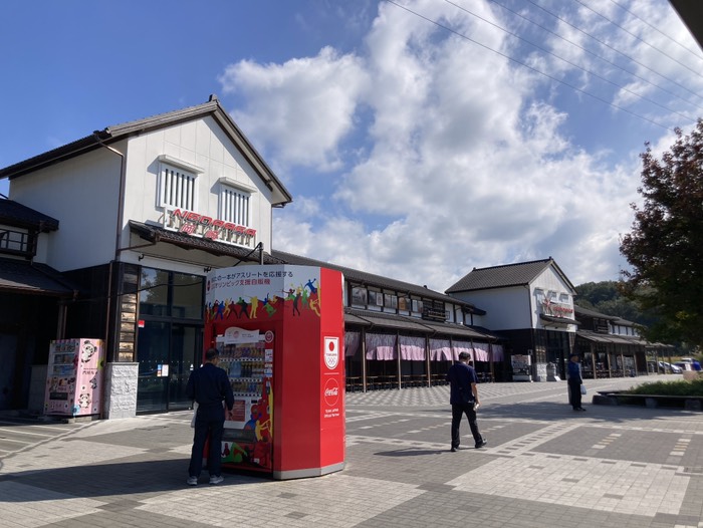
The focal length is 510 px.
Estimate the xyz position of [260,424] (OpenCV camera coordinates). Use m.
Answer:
(-1.25, 2.21, 7.09)

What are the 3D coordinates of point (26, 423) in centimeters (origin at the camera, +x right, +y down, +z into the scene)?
(-855, 419, 1352)

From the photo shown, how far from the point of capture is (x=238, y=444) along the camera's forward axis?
23.9 feet

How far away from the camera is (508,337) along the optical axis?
4097 cm

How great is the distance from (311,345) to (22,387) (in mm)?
13241

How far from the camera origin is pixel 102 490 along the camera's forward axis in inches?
249

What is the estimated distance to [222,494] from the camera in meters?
6.18

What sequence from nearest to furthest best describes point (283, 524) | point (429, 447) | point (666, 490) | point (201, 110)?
point (283, 524) < point (666, 490) < point (429, 447) < point (201, 110)

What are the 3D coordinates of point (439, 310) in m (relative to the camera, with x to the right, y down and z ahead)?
(6.37, 3.39, 37.25)

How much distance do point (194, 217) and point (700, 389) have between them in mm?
17895

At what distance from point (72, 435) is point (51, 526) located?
7464mm

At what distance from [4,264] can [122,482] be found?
11143mm

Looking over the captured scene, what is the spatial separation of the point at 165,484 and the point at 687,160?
18.9 meters

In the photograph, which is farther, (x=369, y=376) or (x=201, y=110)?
(x=369, y=376)

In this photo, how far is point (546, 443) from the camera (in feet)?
31.7

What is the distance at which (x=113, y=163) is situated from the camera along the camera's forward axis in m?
15.9

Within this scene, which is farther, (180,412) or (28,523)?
(180,412)

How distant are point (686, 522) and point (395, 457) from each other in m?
4.33

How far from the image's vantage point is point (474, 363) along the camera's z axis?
3753cm

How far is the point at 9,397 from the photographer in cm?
1572

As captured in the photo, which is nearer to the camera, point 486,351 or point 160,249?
point 160,249

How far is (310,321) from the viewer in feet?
23.8

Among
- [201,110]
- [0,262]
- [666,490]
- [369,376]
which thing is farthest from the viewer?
[369,376]
